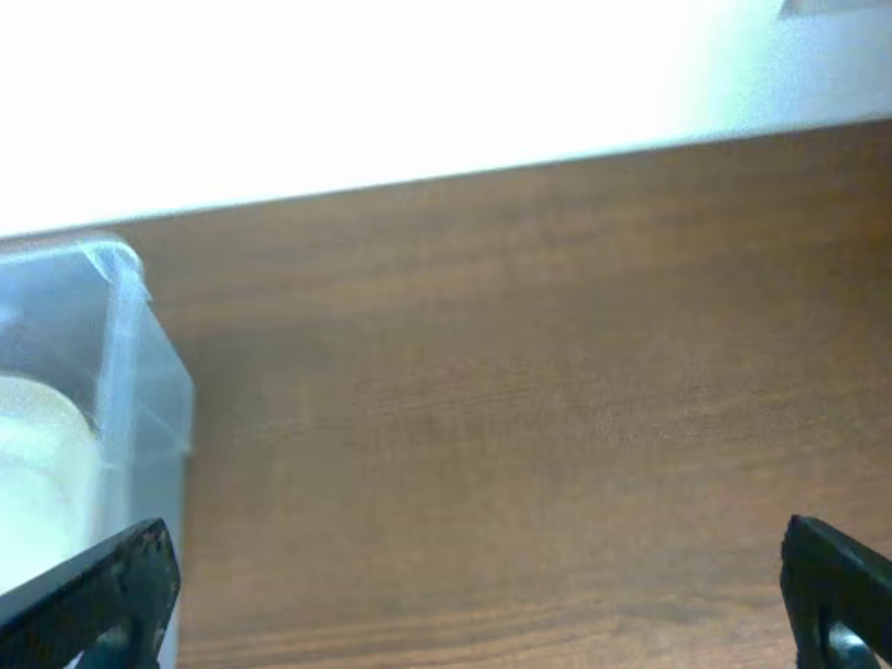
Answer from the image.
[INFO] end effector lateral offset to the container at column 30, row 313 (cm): 29.3 left
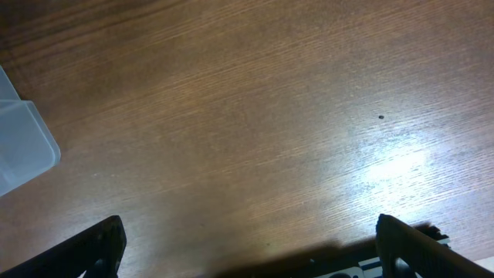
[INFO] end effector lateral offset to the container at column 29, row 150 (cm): 24.0 left
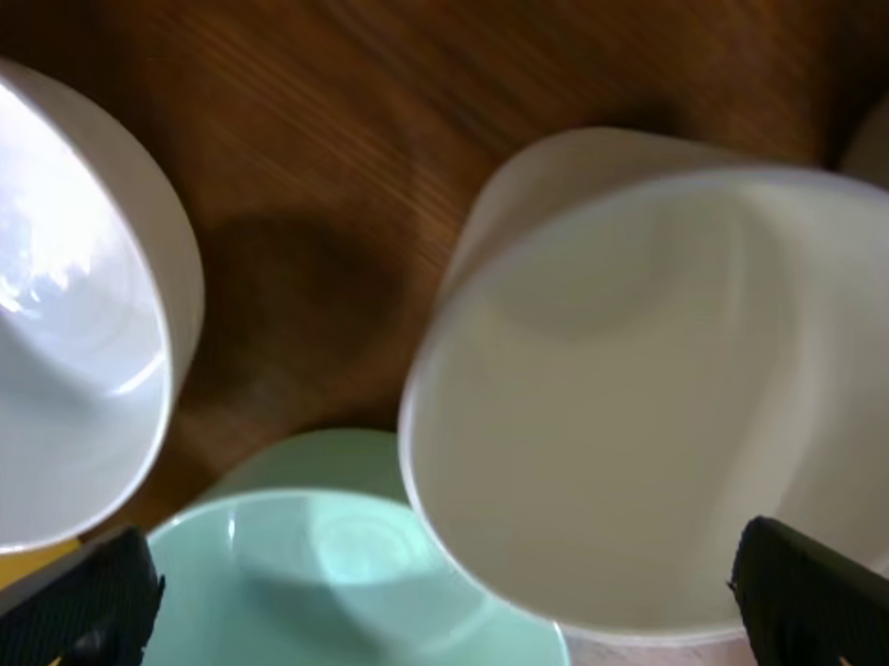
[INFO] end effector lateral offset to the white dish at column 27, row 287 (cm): 11.7 left
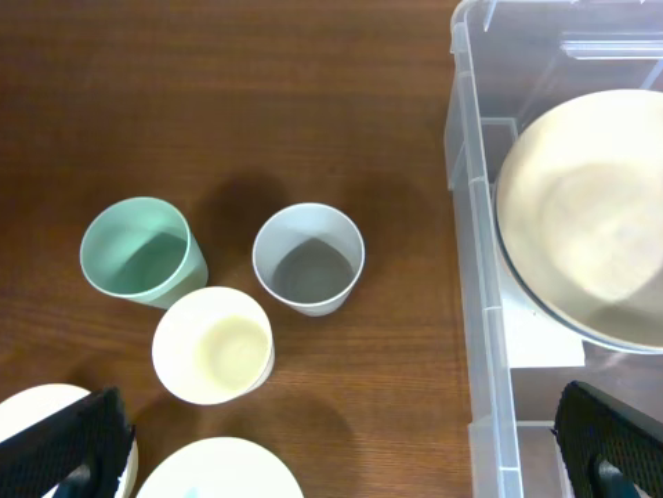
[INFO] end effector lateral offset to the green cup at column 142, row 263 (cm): 17.5 left
